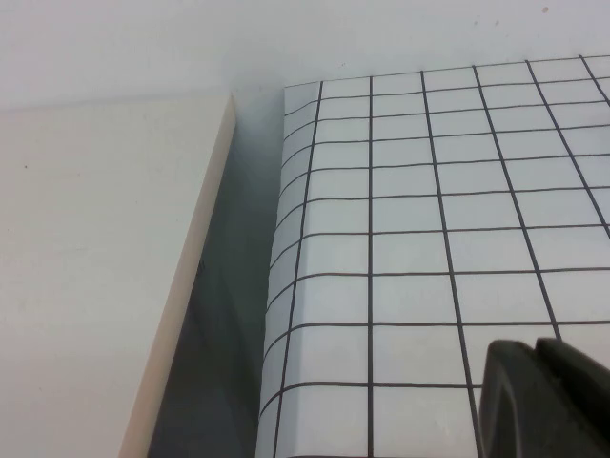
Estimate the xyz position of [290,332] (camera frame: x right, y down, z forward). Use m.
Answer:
(-0.010, 0.065, 0.369)

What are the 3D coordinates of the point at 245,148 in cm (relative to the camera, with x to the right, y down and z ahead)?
(-7.4, -10.1, 69.5)

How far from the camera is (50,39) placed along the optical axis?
0.625m

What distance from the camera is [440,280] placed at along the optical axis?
38.3 cm

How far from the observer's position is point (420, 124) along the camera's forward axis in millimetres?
540

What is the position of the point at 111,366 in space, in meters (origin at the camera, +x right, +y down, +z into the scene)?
(-0.123, 0.085, 0.362)

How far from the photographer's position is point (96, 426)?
0.328 meters

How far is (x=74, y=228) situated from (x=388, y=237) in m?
0.264

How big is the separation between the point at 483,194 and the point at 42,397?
0.341 meters

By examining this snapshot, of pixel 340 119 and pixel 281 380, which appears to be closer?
pixel 281 380

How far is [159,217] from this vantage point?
48.7cm

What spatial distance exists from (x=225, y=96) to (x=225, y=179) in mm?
117

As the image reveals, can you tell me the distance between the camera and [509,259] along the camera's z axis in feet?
1.280

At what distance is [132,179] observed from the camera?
53.7 centimetres

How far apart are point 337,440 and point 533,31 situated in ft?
1.548

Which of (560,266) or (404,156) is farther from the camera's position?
(404,156)

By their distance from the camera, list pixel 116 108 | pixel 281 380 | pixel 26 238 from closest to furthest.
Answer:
pixel 281 380 → pixel 26 238 → pixel 116 108

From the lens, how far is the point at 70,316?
0.403 meters

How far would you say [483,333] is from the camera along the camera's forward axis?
0.346 m

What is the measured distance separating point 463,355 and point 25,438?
0.256 meters

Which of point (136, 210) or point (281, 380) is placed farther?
point (136, 210)

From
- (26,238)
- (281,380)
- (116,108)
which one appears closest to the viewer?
(281,380)
